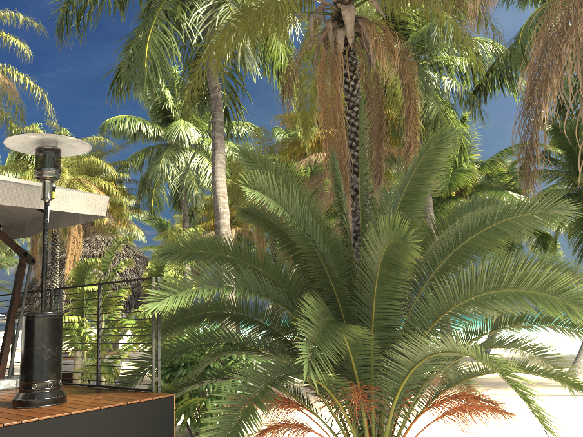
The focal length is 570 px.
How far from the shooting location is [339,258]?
21.4 feet

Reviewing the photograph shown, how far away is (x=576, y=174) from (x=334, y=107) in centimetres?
2389

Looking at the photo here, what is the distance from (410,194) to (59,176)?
329 cm

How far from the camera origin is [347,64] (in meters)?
9.19

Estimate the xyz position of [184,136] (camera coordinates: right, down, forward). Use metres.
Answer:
(-5.06, -3.90, 26.96)

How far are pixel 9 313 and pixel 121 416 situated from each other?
2432 mm

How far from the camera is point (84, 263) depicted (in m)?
13.7

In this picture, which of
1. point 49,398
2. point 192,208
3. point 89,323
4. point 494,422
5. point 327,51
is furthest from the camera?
point 192,208

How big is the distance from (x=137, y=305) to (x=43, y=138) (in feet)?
61.0

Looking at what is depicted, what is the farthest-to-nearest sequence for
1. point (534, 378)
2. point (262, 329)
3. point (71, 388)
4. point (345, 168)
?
point (534, 378) → point (345, 168) → point (262, 329) → point (71, 388)

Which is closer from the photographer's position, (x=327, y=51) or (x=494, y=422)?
(x=327, y=51)

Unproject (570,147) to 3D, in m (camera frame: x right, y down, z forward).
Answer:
(13.68, -3.50, 28.04)

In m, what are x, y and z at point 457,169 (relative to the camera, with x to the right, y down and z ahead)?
(7.12, -2.12, 24.51)

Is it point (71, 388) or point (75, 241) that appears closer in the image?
point (71, 388)

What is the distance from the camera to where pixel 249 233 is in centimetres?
3586

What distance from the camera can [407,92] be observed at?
874cm

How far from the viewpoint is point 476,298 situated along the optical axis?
5.35m

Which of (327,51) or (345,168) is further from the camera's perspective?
(327,51)

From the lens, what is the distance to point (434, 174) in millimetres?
6628

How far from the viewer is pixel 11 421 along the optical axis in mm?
3805

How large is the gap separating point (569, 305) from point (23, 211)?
19.0 ft

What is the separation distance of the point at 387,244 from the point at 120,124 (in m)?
26.3

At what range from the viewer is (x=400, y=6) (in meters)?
10.3
